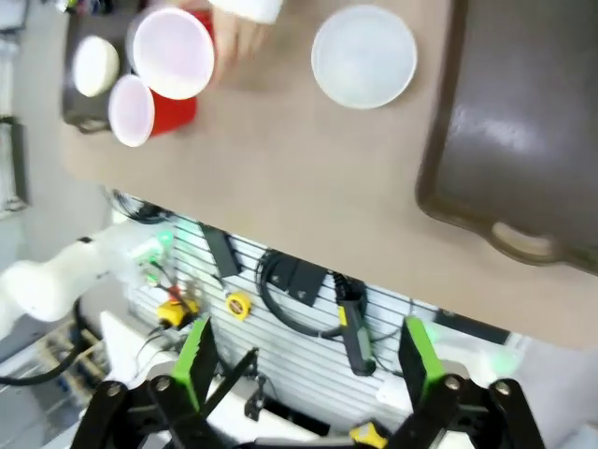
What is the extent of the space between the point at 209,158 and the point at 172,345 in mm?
644

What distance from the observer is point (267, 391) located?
33.39 inches

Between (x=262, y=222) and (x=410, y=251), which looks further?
(x=262, y=222)

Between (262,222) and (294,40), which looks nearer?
(294,40)

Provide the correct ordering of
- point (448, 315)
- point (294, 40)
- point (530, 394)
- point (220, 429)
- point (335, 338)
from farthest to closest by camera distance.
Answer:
point (530, 394) → point (220, 429) → point (335, 338) → point (448, 315) → point (294, 40)

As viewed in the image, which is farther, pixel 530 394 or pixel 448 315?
pixel 530 394

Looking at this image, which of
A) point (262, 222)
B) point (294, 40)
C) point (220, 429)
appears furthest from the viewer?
point (220, 429)

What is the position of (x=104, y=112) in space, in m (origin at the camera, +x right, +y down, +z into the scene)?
(-0.407, -0.248, 0.592)

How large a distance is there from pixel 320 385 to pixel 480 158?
2.084 feet

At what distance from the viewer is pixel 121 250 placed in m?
0.743

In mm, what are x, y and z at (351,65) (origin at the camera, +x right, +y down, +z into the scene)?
(62, -197, 367)

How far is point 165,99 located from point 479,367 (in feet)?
2.193

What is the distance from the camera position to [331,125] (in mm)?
405

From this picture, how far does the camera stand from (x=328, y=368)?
72.5 centimetres

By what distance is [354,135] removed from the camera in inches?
15.61

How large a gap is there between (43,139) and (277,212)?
3173mm

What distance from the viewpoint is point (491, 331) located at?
0.520m

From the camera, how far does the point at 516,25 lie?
0.863 ft

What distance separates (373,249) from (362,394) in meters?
0.446

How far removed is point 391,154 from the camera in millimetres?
385

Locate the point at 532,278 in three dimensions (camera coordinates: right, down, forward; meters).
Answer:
(0.289, 0.058, 0.349)

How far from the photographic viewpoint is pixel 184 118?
18.50 inches

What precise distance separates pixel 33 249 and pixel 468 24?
464.5 centimetres
